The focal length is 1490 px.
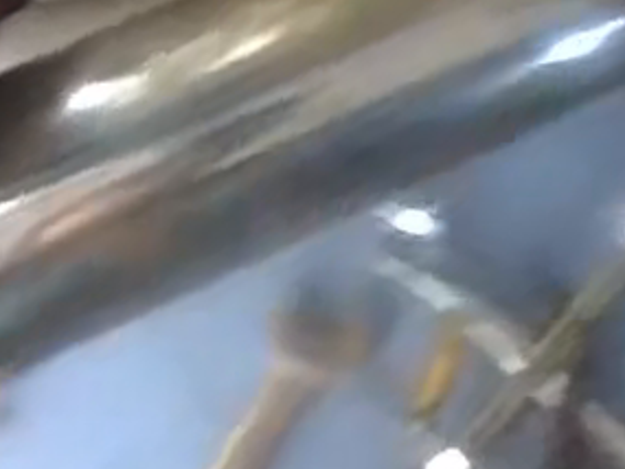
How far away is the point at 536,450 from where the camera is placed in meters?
0.652

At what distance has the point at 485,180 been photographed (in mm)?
670

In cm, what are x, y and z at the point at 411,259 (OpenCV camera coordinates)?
(4.5, 1.2, 68.1)

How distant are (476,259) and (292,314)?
88mm

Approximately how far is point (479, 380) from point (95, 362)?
0.181 metres

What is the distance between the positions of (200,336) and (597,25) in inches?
13.29

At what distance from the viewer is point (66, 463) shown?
0.701 m

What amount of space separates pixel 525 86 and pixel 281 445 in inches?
11.85

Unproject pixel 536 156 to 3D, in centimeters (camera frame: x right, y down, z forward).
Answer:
(9.9, -3.4, 66.0)

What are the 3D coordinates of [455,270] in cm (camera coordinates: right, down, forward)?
(6.5, 1.7, 67.4)

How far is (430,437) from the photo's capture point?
660 millimetres

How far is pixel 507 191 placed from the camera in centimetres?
66.5

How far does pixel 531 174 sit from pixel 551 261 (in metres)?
0.040

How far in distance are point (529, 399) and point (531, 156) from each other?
0.108 metres

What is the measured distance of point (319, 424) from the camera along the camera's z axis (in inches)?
26.35

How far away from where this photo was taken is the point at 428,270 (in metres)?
0.678

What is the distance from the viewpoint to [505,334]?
2.175ft

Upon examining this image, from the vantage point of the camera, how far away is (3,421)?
2.285 feet
